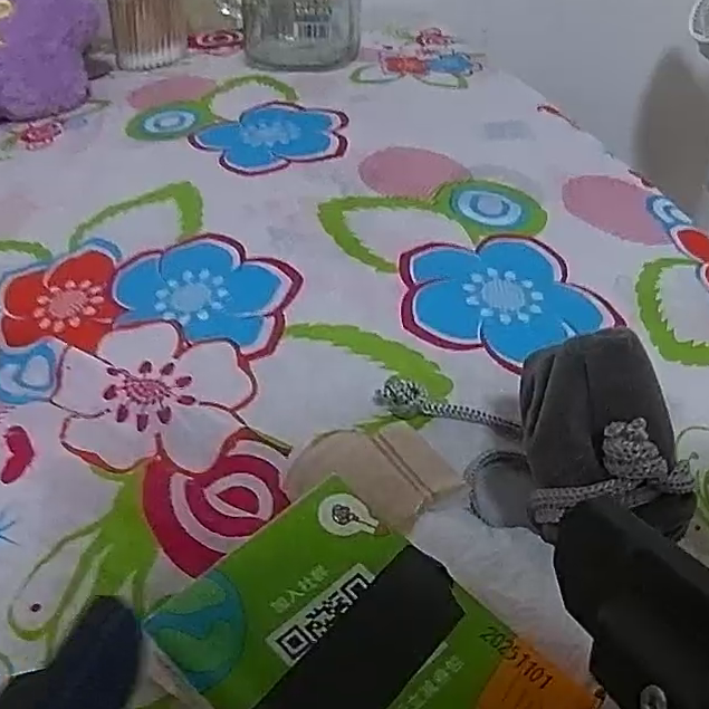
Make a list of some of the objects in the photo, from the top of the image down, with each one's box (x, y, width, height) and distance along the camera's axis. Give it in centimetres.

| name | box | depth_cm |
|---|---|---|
| gray drawstring pouch | [377, 328, 317, 212] | 14.5 |
| beige wooden block | [284, 422, 178, 109] | 16.3 |

